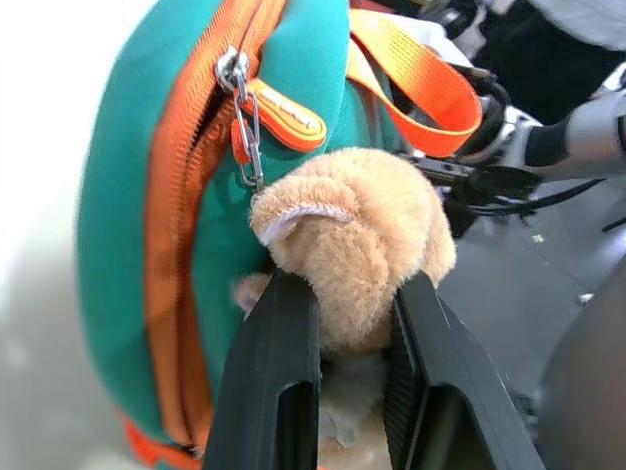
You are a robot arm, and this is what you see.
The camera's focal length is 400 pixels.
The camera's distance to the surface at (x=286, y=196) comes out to 0.076 m.
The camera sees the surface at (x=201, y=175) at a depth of 0.089 m.
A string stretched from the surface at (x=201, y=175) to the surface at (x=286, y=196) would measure 0.025 m.
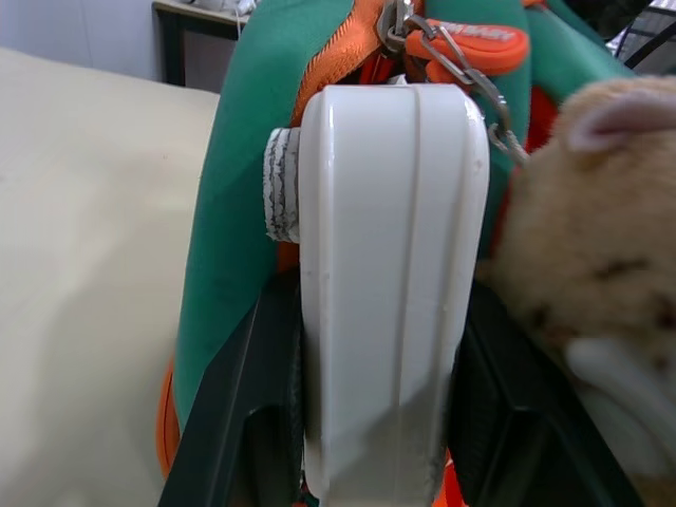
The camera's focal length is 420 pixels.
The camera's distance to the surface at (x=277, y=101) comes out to 0.085 m.
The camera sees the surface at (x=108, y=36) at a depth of 0.813 m.
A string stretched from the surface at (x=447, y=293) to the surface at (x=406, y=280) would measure 0.007 m.
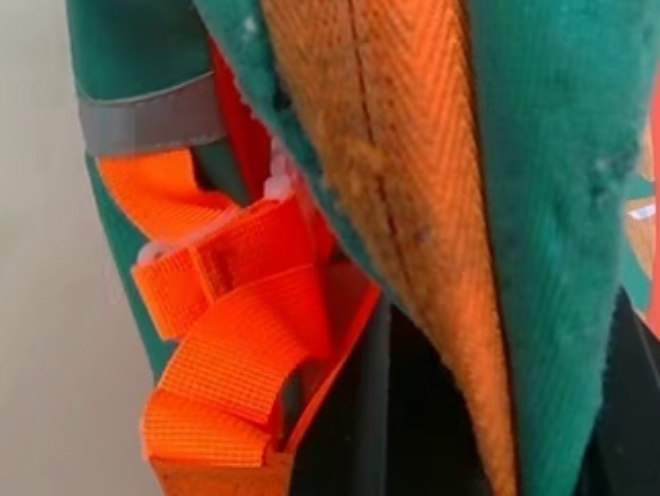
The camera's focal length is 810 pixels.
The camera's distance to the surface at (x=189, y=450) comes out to 0.108 m.
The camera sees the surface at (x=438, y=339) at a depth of 0.062 m.
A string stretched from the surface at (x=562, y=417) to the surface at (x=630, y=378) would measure 0.009 m.
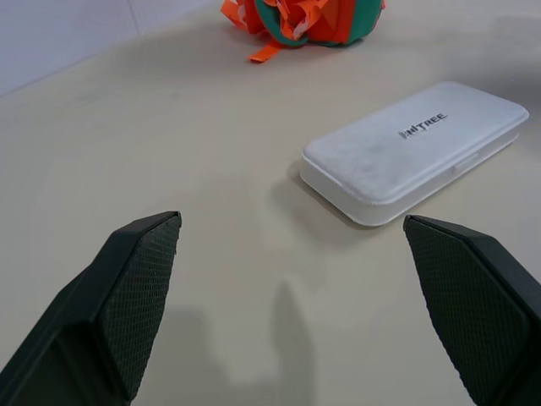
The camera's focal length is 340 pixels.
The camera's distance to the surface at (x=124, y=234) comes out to 0.075 m.
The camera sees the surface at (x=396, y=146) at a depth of 0.230 m.
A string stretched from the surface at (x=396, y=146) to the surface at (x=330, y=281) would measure 0.104 m.
